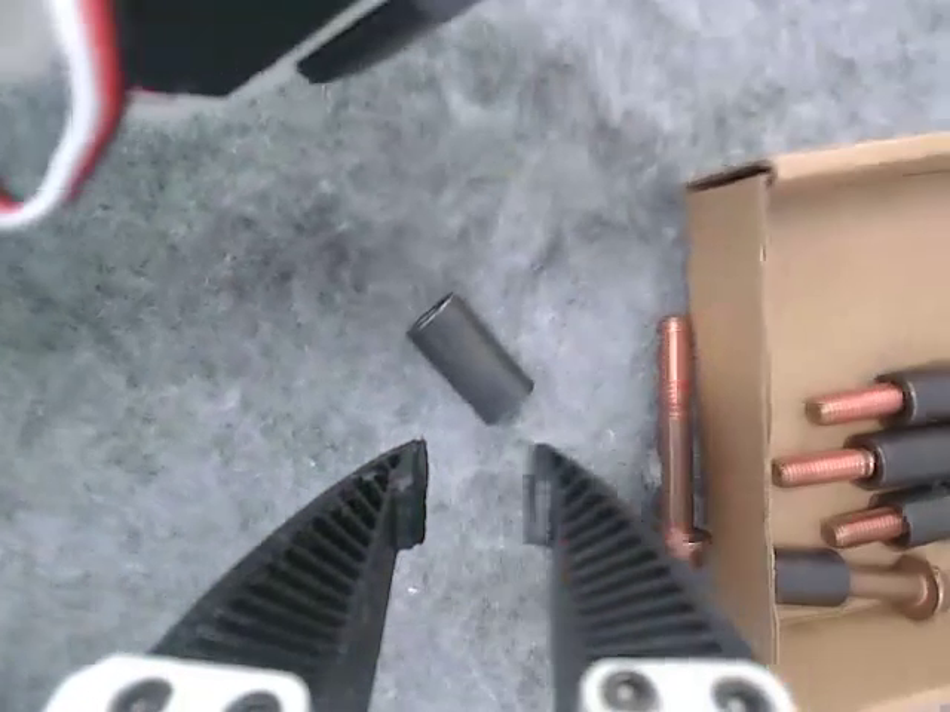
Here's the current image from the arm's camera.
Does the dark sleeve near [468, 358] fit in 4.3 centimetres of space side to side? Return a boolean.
true
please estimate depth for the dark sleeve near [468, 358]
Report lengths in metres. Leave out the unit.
0.180
